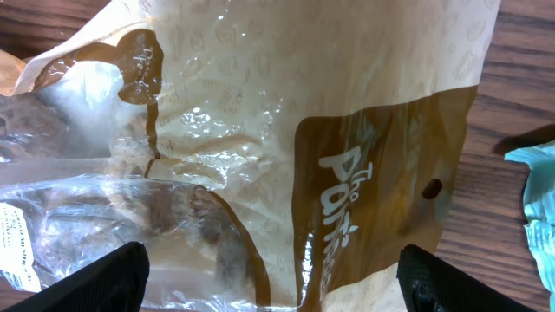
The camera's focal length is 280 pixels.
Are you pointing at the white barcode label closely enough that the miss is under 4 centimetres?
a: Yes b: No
b
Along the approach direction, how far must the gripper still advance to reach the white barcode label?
0.6 centimetres.
